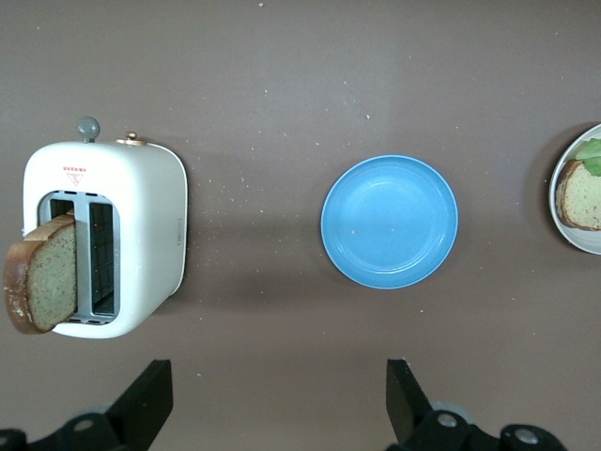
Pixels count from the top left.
Which is farther away in this picture, the point at (155, 109) or the toaster near (141, 225)?

Between the point at (155, 109) and the toaster near (141, 225), the greater distance from the camera belongs to the point at (155, 109).

Which is farther away in this picture, the point at (455, 159) or the point at (130, 166)?

Between the point at (455, 159) and the point at (130, 166), the greater distance from the camera belongs to the point at (455, 159).

Please tell me the depth of the point at (30, 365) as seen from the camera.

The distance between the lens and the point at (30, 365) is 60.0 cm.

Taking 90 cm as the threshold, is the point at (260, 387) beyond it from the camera? Write 1 for yes and 0 for no.

0

How far is the point at (343, 264) from where the picture was taken?

In camera coordinates, the point at (343, 264) has a depth of 54.8 cm.

The point at (260, 387) and the toaster near (141, 225): distance?

The toaster near (141, 225) lies at a distance from the point at (260, 387) of about 35.9 cm.

Depth to the point at (514, 162), please.

The z-distance from the camera to the point at (514, 162) is 53.5 cm.

